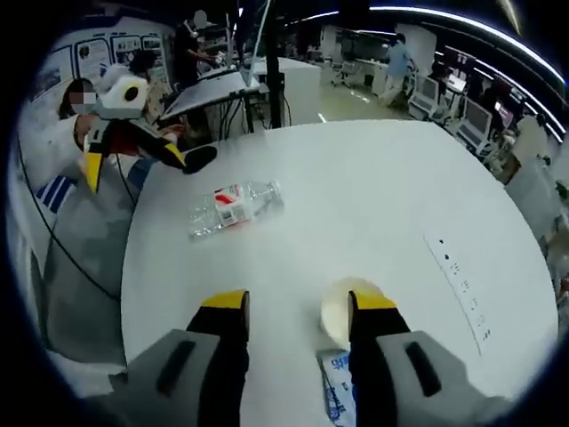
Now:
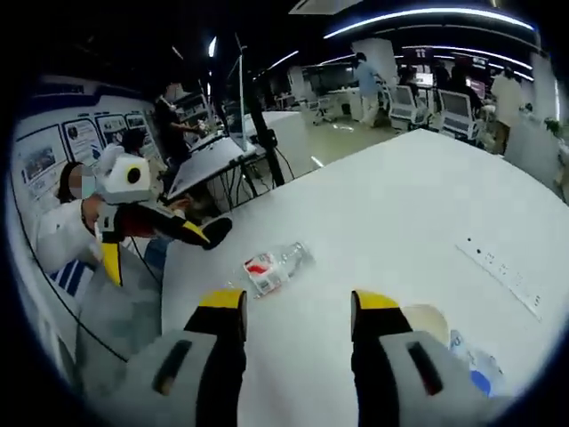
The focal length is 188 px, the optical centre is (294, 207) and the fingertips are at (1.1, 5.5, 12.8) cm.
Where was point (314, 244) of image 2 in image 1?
[288, 190]
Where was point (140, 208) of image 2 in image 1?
[129, 125]
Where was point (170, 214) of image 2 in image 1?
[156, 135]
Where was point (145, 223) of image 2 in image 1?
[131, 141]
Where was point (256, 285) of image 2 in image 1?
[219, 215]
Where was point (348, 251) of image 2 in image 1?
[318, 207]
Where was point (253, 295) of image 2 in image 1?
[214, 225]
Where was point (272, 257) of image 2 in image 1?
[241, 191]
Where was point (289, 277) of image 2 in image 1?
[254, 216]
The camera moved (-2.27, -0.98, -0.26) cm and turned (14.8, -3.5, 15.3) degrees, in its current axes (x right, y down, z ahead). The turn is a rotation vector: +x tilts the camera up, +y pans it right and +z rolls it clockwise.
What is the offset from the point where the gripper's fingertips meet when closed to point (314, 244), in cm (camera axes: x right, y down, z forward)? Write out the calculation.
Same point in image 1: (288, 190)
Lens distortion: too large to triangulate
Depth ≈ 35.4 cm
Right of the camera = (x - centre x) × depth / focal length = (314 - 294) × 35.4 / 188 = 3.8 cm
Down from the camera = (y - centre y) × depth / focal length = (244 - 207) × 35.4 / 188 = 7.0 cm
From the fingertips = (right, down, depth) - fingertips = (3.8, 7.0, 35.4) - (1.1, 5.5, 12.8) = (2.7, 1.5, 22.6) cm
If I closed now, would that point be between the fingertips? no
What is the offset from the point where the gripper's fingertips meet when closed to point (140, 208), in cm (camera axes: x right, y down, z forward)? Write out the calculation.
Same point in image 1: (129, 125)
Lens distortion: too large to triangulate
Depth ≈ 20.3 cm
Right of the camera ≈ -22.5 cm
Down from the camera ≈ 0.2 cm
From the fingertips = (right, down, depth) - fingertips = (-22.5, 0.2, 20.3) - (1.1, 5.5, 12.8) = (-23.6, -5.3, 7.5) cm
If I closed now, would that point be between the fingertips? no
